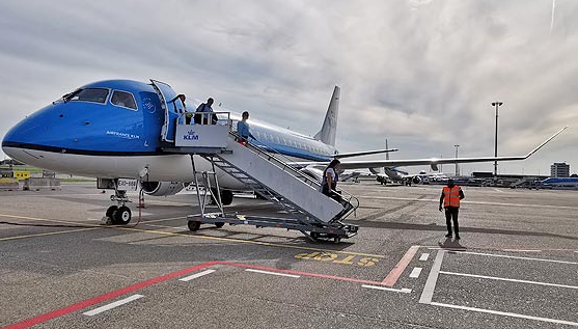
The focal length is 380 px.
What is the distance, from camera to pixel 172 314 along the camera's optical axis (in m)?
4.48

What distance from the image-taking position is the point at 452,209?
442 inches

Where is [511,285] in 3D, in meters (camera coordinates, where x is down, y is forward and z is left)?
(1.92, 5.89, -3.52)

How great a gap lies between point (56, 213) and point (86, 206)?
329 cm

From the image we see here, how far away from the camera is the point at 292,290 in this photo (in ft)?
18.1

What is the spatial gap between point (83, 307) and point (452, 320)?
4.40 m

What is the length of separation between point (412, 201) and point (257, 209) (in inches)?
513

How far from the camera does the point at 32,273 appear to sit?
6.23 metres

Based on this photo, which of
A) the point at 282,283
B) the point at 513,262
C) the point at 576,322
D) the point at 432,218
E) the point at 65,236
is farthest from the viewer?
the point at 432,218

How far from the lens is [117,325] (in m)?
4.17

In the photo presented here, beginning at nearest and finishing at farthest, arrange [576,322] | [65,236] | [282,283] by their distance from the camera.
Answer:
[576,322]
[282,283]
[65,236]

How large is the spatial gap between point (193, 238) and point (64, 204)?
1160 cm

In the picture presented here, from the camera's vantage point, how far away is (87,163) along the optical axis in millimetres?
10085

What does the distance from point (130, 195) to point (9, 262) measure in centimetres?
2216

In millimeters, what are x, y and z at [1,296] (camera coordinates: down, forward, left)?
(1695, 5067, 3683)

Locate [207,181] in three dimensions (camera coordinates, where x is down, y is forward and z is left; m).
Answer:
(0.50, 11.45, 2.42)

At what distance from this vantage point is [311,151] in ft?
80.4

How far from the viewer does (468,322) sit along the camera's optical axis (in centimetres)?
434

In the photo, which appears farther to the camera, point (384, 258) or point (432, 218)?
point (432, 218)

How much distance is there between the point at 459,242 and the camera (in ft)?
33.5

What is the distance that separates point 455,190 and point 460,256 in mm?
3762

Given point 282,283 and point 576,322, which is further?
point 282,283

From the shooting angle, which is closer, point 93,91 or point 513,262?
point 513,262
